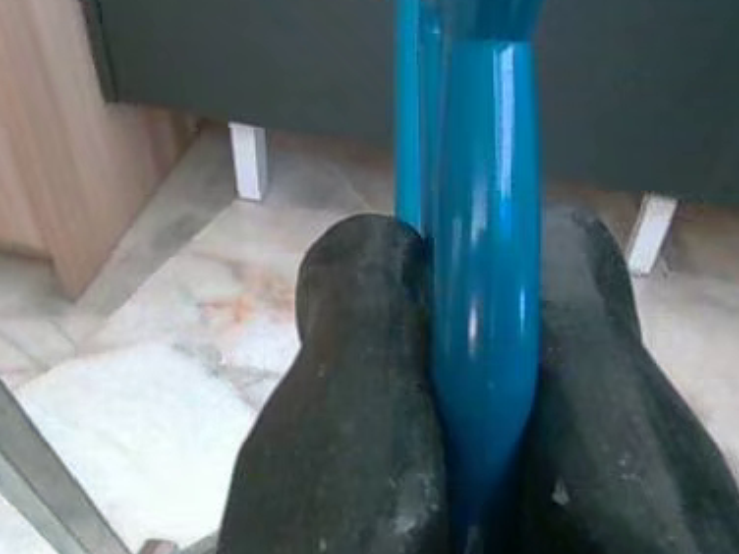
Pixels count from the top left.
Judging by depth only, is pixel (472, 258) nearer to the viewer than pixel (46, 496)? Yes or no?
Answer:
yes
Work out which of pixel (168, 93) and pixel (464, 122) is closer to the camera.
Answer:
pixel (464, 122)
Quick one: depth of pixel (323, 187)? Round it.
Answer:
approx. 119 cm
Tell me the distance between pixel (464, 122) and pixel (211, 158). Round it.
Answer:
approx. 120 cm
